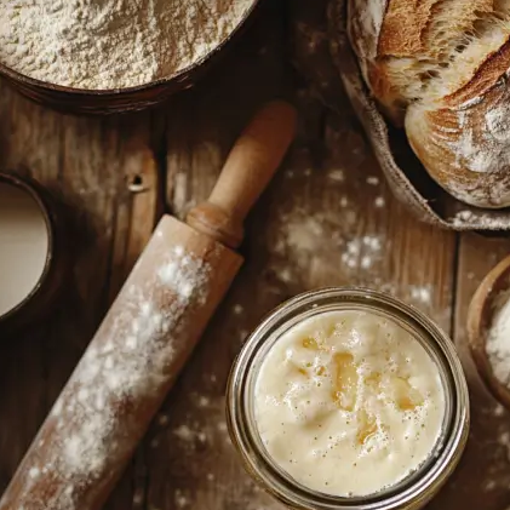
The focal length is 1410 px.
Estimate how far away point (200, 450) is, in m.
0.659
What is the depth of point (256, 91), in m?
0.667
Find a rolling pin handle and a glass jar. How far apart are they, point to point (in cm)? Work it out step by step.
Rolling pin handle: at (246, 173), depth ≈ 63.2 cm
Glass jar: at (391, 494), depth ≈ 57.5 cm
Gap across the image ≈ 15.2 cm
Depth gap = 63.2 - 57.5 = 5.7 cm
Straight-line distance = √(gap across the image² + depth gap²) = √(15.2² + 5.7²) = 16.2 cm
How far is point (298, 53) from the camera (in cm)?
65.4
